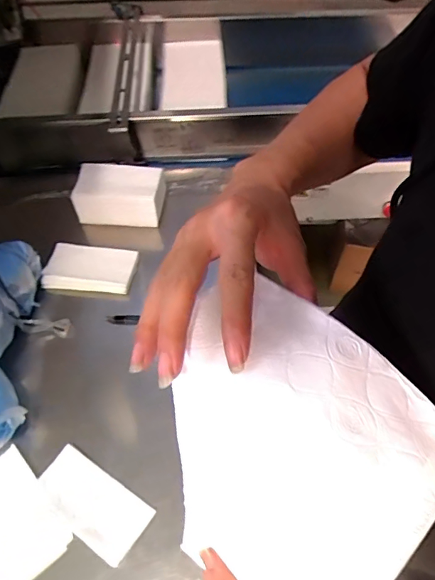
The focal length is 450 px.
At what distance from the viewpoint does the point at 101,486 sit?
1.947ft

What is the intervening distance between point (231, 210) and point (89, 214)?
0.628 m

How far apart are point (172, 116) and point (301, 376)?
34.52 inches

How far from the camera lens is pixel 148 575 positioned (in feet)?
1.807

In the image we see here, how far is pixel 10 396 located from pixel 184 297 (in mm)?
496

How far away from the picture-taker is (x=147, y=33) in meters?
1.311

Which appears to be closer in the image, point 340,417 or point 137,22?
point 340,417

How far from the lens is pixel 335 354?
9.52 inches

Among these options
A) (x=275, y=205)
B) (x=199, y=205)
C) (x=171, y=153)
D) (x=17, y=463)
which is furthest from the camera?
(x=171, y=153)

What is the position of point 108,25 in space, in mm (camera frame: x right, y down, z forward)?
(-285, -691, 1164)

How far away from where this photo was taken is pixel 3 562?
550mm

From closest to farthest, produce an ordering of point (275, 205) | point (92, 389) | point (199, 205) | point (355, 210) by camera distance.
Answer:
1. point (275, 205)
2. point (92, 389)
3. point (199, 205)
4. point (355, 210)

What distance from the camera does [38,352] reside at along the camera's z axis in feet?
2.439

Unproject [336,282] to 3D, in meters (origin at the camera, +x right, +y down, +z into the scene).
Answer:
(0.470, -0.029, 1.758)

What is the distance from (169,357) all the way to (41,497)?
46.5 cm

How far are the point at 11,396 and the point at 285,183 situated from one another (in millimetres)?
510

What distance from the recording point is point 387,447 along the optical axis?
21.5cm

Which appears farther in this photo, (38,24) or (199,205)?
(38,24)

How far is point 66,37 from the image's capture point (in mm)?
1169

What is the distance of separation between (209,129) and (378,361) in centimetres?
89.3

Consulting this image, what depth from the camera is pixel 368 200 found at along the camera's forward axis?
1.176m

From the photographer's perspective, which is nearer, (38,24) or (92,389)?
(92,389)

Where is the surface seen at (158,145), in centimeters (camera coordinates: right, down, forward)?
(-14.0, -34.1, 105.0)
